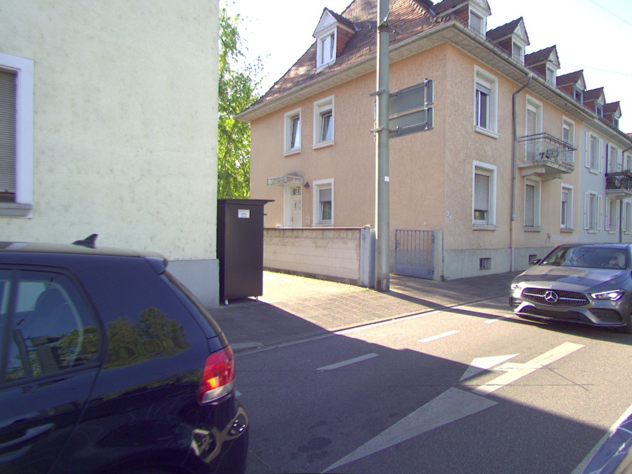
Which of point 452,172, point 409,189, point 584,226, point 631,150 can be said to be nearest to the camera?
point 452,172

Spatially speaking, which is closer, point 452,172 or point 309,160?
point 452,172

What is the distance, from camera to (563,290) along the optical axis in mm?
6503

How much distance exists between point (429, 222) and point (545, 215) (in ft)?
25.8

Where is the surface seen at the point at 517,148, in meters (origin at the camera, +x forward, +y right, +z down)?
(14.95, 7.69, -3.24)

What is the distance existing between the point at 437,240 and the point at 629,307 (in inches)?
244

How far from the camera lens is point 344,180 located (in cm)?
1548

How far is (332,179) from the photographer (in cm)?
1600

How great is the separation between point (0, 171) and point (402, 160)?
10.9 m

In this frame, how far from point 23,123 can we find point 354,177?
1116 centimetres

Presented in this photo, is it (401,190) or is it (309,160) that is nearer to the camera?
(401,190)

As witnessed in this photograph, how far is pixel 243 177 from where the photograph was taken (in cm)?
3090

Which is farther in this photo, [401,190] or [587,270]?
[401,190]

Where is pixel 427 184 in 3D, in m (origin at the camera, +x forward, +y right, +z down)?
(12.62, 3.59, -1.63)

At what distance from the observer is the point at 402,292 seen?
31.0 ft

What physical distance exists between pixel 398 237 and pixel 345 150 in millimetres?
4173

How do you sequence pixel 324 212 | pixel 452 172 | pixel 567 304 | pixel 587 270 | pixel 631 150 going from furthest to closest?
pixel 631 150, pixel 324 212, pixel 452 172, pixel 587 270, pixel 567 304

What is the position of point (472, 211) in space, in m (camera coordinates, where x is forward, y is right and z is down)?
(13.11, 5.22, -0.81)

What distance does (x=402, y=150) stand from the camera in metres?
13.4

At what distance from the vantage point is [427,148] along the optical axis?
12.6 m

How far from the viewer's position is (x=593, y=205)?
72.9 feet

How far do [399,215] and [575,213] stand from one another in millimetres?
11913

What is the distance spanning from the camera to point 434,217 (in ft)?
40.9
